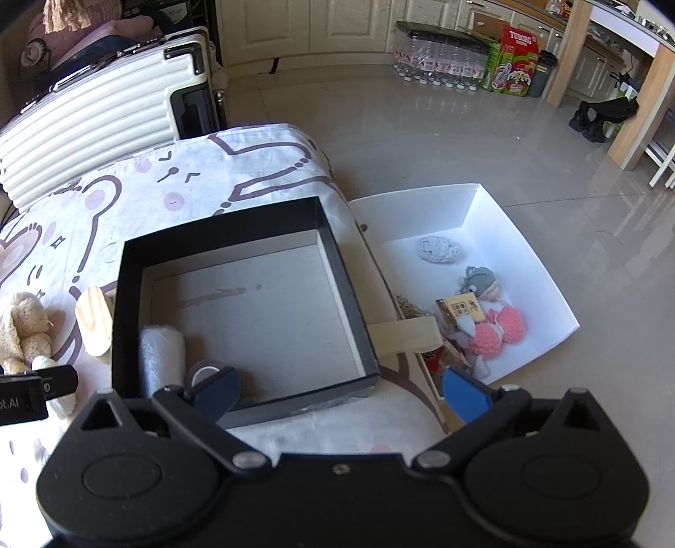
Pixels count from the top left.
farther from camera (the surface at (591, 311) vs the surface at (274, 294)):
the surface at (591, 311)
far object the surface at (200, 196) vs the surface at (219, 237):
the surface at (200, 196)
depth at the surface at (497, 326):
18 inches
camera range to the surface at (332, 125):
32 inches
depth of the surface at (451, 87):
43 inches
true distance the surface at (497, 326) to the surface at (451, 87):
45 inches
